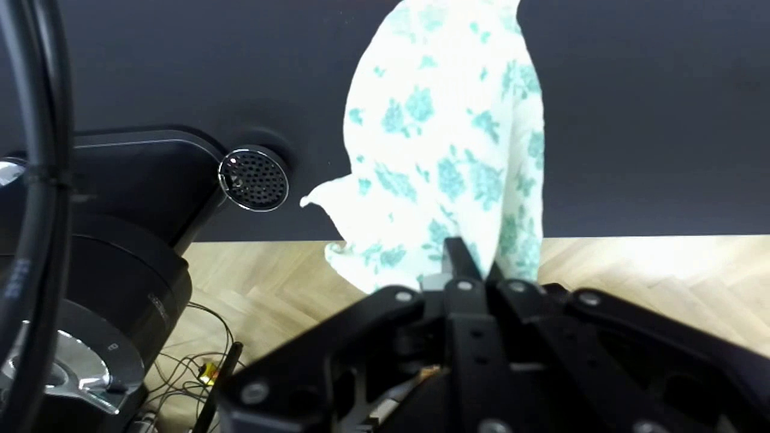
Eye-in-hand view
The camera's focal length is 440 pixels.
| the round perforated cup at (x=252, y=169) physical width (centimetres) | 9 |
